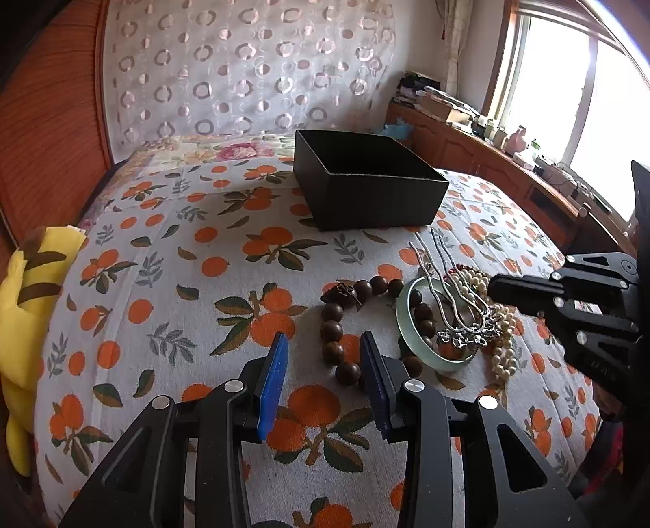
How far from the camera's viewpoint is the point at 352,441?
11.0 cm

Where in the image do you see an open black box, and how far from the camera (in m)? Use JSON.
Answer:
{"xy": [366, 191], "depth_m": 0.196}

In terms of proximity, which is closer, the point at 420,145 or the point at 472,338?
the point at 472,338

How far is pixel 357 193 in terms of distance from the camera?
7.70 inches

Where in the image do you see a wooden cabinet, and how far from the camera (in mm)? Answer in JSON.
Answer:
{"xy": [508, 171], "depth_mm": 1034}

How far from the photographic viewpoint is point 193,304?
0.500 feet

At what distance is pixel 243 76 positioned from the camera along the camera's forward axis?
1369 millimetres

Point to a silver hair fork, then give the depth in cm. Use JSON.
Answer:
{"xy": [455, 301], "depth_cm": 17.8}

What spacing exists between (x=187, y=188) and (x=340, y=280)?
0.21 metres

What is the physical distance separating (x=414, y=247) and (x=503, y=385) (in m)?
0.15

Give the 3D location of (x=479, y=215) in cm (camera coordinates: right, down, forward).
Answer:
(22.4, -8.8, 30.2)

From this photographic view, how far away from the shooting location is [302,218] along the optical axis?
0.23 meters

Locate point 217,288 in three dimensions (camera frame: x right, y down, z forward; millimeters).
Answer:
(-75, 9, 164)

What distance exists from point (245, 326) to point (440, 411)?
0.12 meters

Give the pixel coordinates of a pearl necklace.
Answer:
(502, 325)

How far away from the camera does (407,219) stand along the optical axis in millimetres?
234

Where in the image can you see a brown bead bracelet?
(337, 325)

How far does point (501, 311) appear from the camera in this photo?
0.17 meters

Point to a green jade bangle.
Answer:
(423, 345)

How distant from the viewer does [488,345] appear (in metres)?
0.16

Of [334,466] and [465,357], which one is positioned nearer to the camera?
[334,466]

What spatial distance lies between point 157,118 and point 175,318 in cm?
212.4
